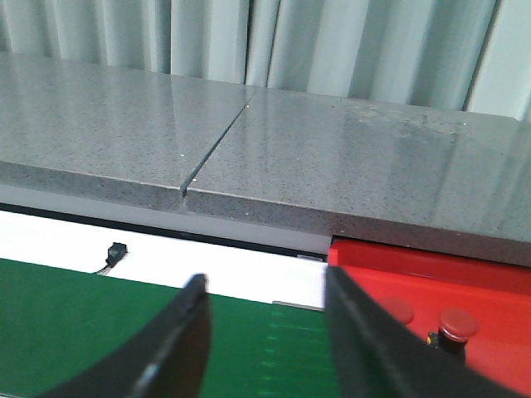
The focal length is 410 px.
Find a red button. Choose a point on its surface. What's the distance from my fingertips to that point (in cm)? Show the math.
Where the fingertips would meet: at (273, 301), depth ≈ 11.7 cm
Red button: at (460, 327), depth ≈ 41.3 cm
Ahead = object depth − fingertip depth = 41.3 − 11.7 = 29.6 cm
Right of the fingertips ≈ 19.4 cm
Down from the fingertips ≈ 10.6 cm
Total distance = √(ahead² + right² + down²) = √(29.6² + 19.4² + 10.6²) = 36.9 cm
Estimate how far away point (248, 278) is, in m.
0.573
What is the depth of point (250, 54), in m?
1.122
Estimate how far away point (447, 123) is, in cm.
100.2
